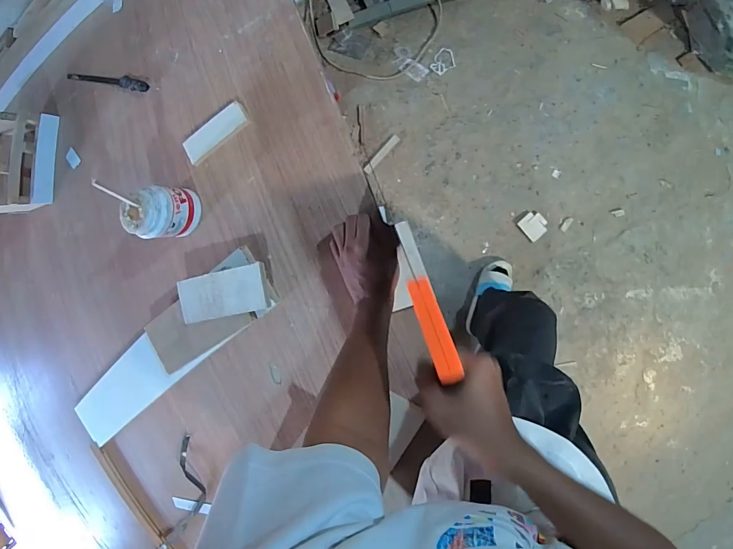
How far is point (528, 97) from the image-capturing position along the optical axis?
4.157 ft

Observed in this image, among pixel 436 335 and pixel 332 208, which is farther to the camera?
pixel 332 208

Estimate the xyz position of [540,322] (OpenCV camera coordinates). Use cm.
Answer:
(31.1, 8.3, 70.9)

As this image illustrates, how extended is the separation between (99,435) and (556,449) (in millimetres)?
899

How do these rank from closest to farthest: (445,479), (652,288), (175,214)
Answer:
(445,479)
(175,214)
(652,288)

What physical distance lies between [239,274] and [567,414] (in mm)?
495

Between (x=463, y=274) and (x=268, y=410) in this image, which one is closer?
(x=268, y=410)

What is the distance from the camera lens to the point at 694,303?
120.3 centimetres

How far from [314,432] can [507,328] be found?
0.571 m

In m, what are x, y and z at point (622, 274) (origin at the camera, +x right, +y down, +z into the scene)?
(0.854, -0.022, 1.238)

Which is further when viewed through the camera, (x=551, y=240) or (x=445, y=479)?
(x=551, y=240)

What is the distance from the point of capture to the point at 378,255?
1.810 feet

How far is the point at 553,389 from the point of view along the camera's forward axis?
488 mm

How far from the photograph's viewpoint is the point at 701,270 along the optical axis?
1183mm

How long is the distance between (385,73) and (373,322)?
1.129m

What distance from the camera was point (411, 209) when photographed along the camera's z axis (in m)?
1.339

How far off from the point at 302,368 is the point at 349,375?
0.923ft

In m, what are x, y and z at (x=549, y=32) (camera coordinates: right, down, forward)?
(0.593, -0.873, 1.199)

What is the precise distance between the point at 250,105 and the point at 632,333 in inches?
53.22

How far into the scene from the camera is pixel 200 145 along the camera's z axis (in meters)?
0.643

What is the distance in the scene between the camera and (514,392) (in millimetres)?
456

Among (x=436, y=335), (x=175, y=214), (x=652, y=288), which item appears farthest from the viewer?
(x=652, y=288)

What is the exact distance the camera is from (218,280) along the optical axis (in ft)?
2.028
